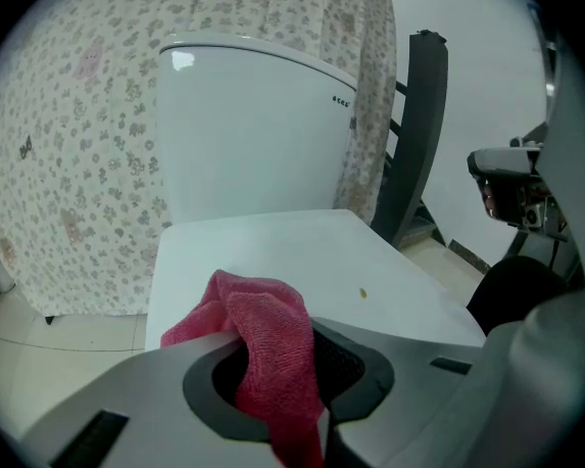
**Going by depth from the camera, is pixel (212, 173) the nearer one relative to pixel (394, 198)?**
yes

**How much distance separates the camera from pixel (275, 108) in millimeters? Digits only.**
197

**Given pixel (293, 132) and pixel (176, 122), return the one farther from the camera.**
pixel (293, 132)

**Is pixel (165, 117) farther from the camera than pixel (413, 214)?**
no

